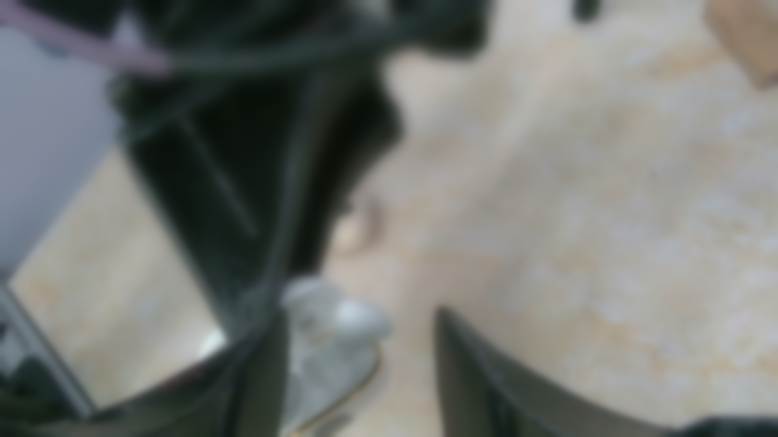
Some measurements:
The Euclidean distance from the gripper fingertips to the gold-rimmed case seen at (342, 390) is 2.4 cm.
